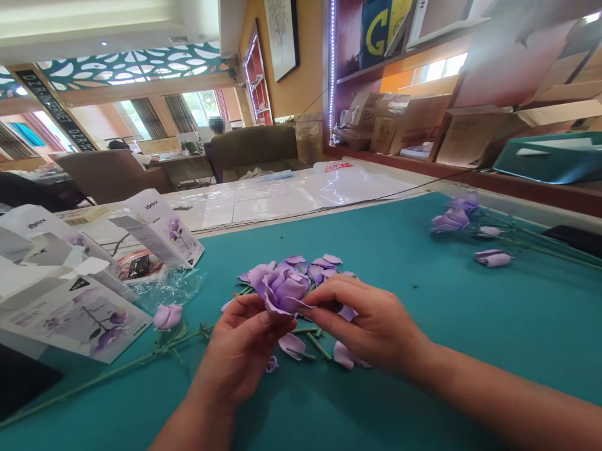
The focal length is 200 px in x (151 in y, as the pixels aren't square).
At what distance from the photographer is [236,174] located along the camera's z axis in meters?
1.718

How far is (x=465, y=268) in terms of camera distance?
43.0cm

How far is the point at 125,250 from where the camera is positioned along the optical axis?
530mm

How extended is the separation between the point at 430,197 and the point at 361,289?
708 millimetres

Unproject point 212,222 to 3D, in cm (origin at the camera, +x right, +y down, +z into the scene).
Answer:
(-31.6, -1.4, 66.8)

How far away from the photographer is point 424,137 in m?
0.959

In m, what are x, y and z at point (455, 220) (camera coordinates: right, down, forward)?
(0.328, -0.014, 0.481)

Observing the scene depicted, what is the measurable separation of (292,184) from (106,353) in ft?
3.122

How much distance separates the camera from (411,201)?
2.384 feet

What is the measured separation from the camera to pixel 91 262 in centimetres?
23.3

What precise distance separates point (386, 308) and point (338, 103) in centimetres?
158.5

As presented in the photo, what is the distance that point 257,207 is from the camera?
79.9 cm

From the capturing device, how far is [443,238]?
534 millimetres

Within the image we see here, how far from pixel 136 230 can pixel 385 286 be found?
49.5cm

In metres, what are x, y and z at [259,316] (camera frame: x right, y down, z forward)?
(-0.045, 0.128, 0.203)

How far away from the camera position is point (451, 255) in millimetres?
473
